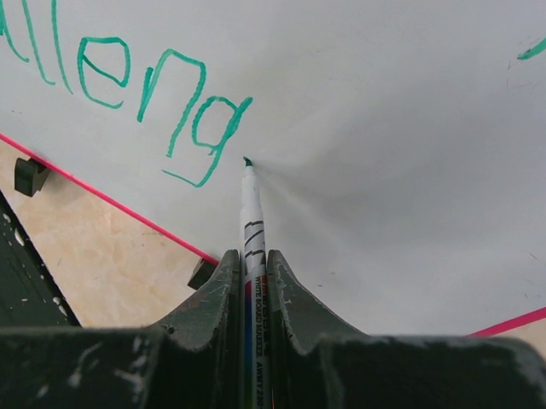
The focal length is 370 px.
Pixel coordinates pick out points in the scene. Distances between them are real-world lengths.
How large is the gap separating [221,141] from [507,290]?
156mm

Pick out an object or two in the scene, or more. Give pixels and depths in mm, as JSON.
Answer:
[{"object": "white marker", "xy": [252, 217], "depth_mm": 148}]

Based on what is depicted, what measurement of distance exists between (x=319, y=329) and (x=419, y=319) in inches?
6.75

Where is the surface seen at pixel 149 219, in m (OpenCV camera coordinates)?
(-0.087, 0.011, 0.258)

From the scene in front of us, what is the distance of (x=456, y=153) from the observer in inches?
5.55

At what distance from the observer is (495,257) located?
16.7 centimetres

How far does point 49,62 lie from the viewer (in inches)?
7.39

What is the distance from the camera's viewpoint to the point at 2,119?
24.2 centimetres

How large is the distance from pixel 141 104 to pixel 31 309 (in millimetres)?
219

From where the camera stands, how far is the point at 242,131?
0.562ft

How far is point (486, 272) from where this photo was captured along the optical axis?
17.5 centimetres

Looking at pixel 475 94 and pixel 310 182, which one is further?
pixel 310 182

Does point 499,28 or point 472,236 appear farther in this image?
point 472,236

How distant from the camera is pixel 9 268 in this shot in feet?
0.95

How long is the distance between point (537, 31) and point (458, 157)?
4.7 centimetres

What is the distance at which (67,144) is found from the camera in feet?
0.76

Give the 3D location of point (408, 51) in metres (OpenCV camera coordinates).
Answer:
(0.045, -0.051, 0.123)

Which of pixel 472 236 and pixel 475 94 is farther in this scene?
pixel 472 236
